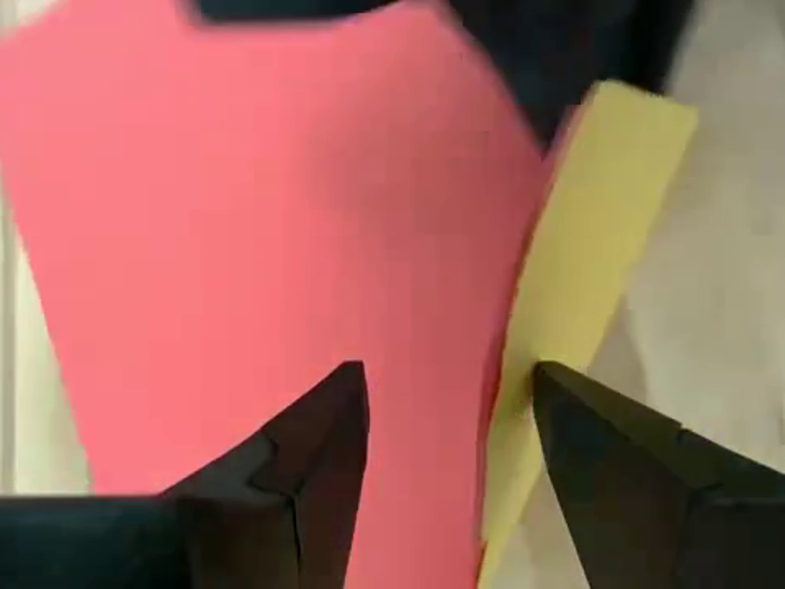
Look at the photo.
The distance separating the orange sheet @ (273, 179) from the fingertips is 12.0 cm.
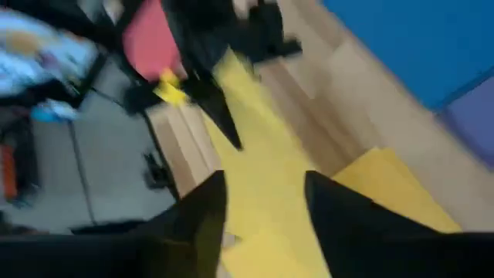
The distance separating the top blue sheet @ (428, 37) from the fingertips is 30.8 cm.
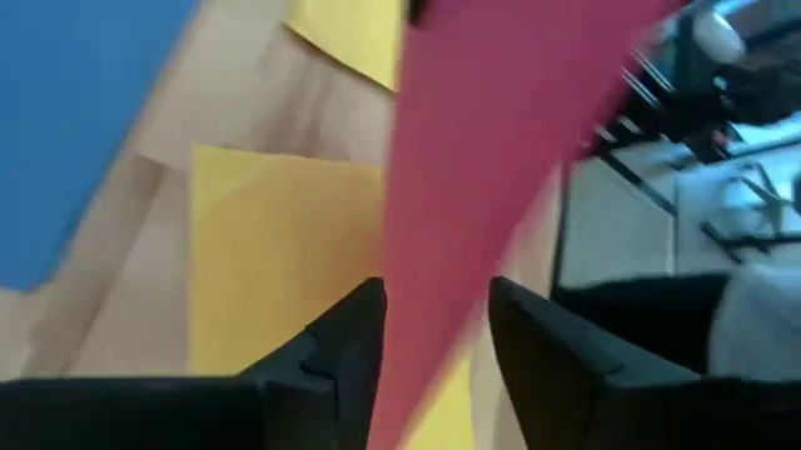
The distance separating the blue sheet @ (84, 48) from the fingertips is 28.4 cm.
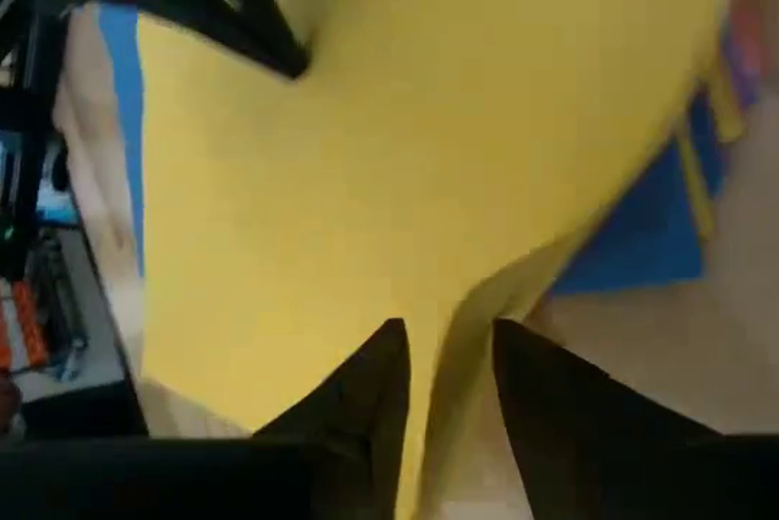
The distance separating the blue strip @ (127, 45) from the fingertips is 32.6 cm.
